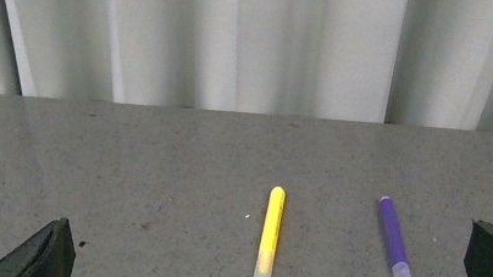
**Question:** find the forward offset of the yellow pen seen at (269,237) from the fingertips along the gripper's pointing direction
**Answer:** 281 mm ahead.

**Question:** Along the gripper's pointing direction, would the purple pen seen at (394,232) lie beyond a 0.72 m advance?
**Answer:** No

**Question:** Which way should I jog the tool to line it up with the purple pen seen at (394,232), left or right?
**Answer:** Right, no doubt.

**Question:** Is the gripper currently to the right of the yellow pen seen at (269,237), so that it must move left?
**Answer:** No

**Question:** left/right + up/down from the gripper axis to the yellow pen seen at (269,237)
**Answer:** To line the gripper up with the yellow pen seen at (269,237) in its own frame, it should move 38 mm right and 248 mm down.

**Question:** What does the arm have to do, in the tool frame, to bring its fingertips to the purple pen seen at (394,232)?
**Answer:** The gripper should go 165 mm right, 254 mm down and 293 mm forward.

